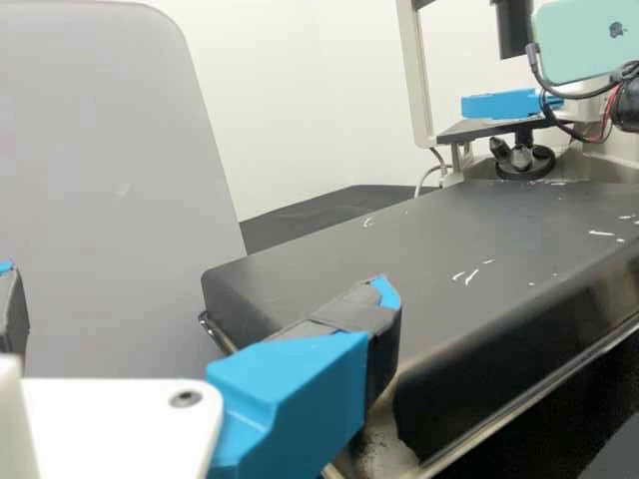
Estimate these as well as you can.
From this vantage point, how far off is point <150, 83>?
44.0 cm
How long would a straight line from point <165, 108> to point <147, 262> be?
15.6 cm
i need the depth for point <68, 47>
39.9 cm
